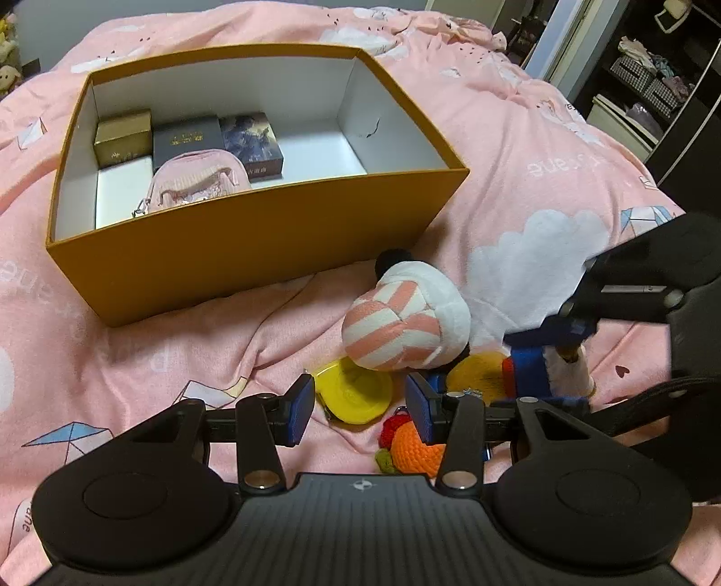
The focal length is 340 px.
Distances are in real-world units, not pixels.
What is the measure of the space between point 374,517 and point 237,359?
0.655 feet

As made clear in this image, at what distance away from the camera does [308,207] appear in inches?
8.07

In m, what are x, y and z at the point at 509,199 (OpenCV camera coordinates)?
(0.129, -0.088, 0.266)

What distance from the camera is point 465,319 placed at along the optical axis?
9.16 inches

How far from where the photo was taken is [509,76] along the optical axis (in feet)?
2.495

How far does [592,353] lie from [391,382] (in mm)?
170

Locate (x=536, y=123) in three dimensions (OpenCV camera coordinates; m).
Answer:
(0.195, -0.198, 0.303)

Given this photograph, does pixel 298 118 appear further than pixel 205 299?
Yes

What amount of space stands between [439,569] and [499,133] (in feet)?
1.182

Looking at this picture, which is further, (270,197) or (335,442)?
(335,442)

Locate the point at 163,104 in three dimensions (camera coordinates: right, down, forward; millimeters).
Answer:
(-204, -201, 257)

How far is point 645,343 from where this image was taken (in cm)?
21.2

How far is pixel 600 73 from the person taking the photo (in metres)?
1.341

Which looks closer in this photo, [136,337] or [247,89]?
[136,337]

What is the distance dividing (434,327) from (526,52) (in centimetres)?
451.7

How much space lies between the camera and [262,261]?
0.767ft

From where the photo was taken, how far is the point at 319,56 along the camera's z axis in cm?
29.5

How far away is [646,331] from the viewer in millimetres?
217

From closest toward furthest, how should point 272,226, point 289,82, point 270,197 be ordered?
point 270,197 → point 272,226 → point 289,82

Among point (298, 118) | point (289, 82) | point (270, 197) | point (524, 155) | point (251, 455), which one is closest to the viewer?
point (251, 455)

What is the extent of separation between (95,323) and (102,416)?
75mm

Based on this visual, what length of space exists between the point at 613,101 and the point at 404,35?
1642 mm

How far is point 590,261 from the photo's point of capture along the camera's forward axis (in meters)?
0.150
